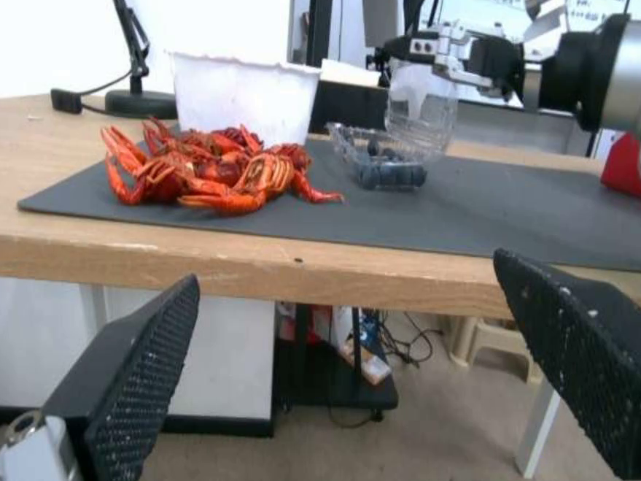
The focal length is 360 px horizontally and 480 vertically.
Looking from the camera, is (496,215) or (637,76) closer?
(637,76)

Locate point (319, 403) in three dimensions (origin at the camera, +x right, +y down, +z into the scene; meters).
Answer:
(-0.005, 0.403, 1.168)

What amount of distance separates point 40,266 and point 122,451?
0.21 m

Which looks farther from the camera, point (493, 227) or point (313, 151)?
point (313, 151)

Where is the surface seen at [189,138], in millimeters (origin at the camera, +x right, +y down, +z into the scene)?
(-137, -80, 369)

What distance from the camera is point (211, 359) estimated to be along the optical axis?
3.411ft

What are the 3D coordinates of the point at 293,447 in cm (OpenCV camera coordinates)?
(-8.5, 48.6, 110.6)

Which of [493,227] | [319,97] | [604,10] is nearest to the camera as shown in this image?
[493,227]

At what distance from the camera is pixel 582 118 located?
1.007 ft

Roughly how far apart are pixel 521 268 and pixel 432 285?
0.458ft

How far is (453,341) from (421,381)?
9.42 inches

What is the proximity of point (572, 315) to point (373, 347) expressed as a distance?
135.5 centimetres

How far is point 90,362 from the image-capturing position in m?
0.08

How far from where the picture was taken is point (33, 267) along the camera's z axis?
0.23m

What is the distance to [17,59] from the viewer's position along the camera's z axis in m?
0.78

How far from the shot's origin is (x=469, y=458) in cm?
115.3

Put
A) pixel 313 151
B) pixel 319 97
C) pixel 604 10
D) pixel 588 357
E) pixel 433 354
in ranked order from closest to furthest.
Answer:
pixel 588 357
pixel 313 151
pixel 319 97
pixel 433 354
pixel 604 10

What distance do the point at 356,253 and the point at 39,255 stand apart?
8.30 inches

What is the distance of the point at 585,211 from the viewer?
0.43 m

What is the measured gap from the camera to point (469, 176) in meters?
0.52

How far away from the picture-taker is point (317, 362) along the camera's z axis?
51.16 inches

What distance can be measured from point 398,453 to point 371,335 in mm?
393

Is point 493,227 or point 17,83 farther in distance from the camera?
point 17,83
